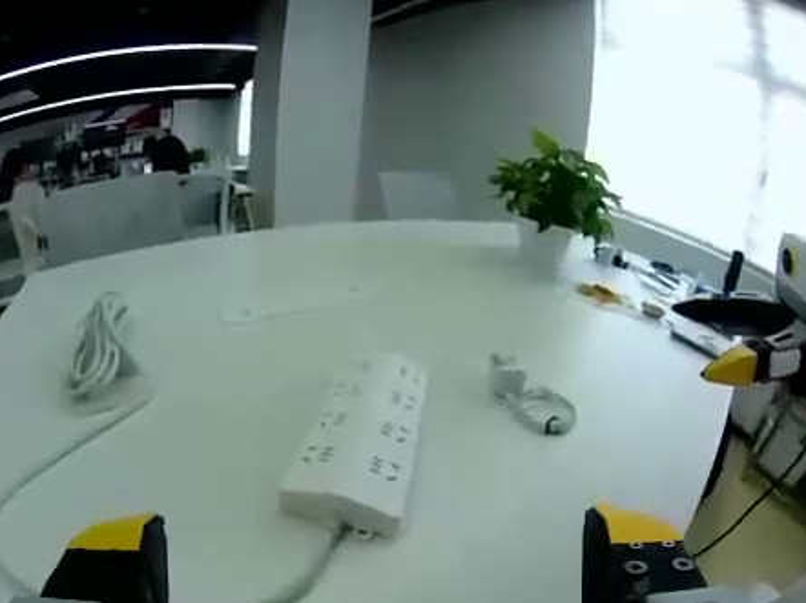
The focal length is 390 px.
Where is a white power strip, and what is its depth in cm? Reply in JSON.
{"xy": [358, 441], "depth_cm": 29.8}
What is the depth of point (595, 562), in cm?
7.7
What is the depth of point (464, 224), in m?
1.425
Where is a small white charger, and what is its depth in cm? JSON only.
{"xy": [507, 376], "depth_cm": 40.8}
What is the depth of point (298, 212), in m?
2.779
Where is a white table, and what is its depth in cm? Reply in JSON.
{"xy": [221, 339], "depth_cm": 49.5}
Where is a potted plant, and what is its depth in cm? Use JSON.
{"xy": [557, 194], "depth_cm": 80.7}
